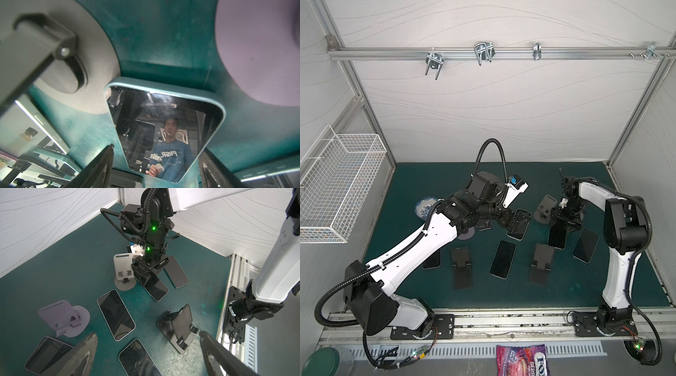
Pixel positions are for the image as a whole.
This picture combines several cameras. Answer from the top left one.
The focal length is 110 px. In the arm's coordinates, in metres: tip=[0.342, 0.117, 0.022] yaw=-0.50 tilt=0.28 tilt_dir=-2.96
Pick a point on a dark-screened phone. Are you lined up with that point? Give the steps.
Dark-screened phone: at (162, 127)
Where the gripper would land: (154, 148)
Gap right in the image ≈ 0.006 m
Gap up in the image ≈ 0.033 m
Image right, in the arm's axes = (cos(yaw), sin(yaw)) = (cos(-0.50), sin(-0.50)) = (0.878, -0.479)
Image up, in the arm's axes = (-sin(yaw), cos(yaw)) = (0.479, 0.878)
Move = gap right × image right + gap up × image up = 0.006 × (0.878, -0.479) + 0.033 × (0.479, 0.878) = (0.021, 0.026) m
New position = tip + move = (0.342, 0.117) + (0.021, 0.026) = (0.363, 0.143) m
Distance to move = √(0.021² + 0.026²) = 0.033 m
Lined up (within 0.02 m)? 0.033 ≥ 0.02, so no
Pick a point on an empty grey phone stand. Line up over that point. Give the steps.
Empty grey phone stand: at (65, 65)
Where the gripper would land: (154, 148)
Gap right in the image ≈ -0.055 m
Gap up in the image ≈ 0.073 m
Image right, in the arm's axes = (cos(yaw), sin(yaw)) = (cos(-0.50), sin(-0.50)) = (0.878, -0.479)
Image up, in the arm's axes = (-sin(yaw), cos(yaw)) = (0.479, 0.878)
Move = gap right × image right + gap up × image up = -0.055 × (0.878, -0.479) + 0.073 × (0.479, 0.878) = (-0.013, 0.090) m
New position = tip + move = (0.342, 0.117) + (-0.013, 0.090) = (0.329, 0.207) m
Distance to move = √((-0.013)² + 0.090²) = 0.091 m
Already lined up (within 0.02 m)? 0.091 ≥ 0.02, so no
